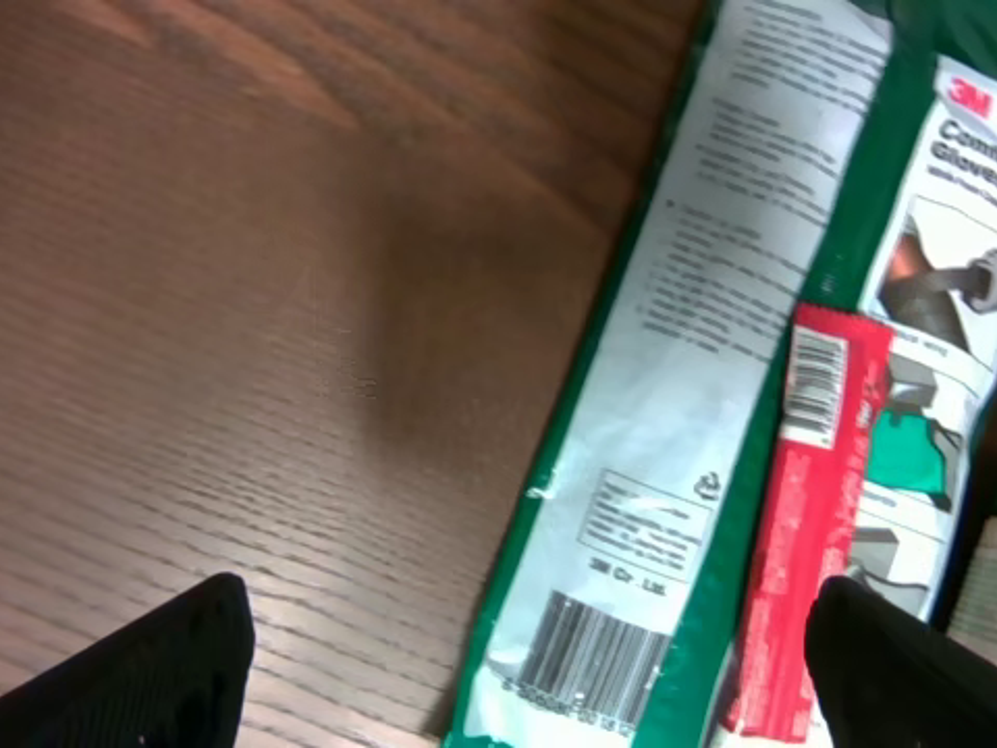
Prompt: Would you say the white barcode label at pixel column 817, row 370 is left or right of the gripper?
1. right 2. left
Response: 1.

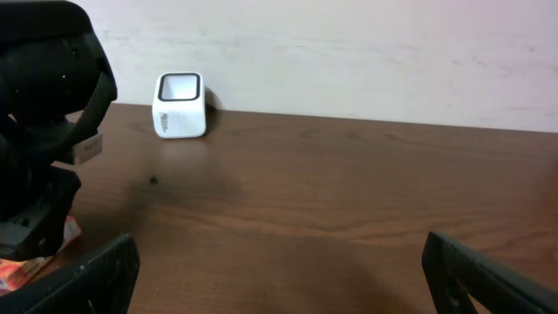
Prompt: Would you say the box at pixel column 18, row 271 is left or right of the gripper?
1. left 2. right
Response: 1.

